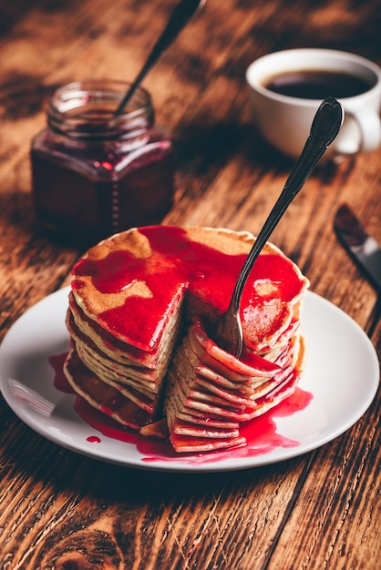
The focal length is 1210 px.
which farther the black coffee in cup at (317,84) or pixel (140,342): the black coffee in cup at (317,84)
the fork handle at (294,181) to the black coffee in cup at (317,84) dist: 11.3 inches
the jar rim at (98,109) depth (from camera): 29.5 inches
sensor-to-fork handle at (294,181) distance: 21.4 inches
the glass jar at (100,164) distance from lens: 27.1 inches
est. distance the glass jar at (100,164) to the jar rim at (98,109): 2.8 inches
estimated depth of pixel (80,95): 29.1 inches
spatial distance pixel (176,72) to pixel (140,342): 16.7 inches
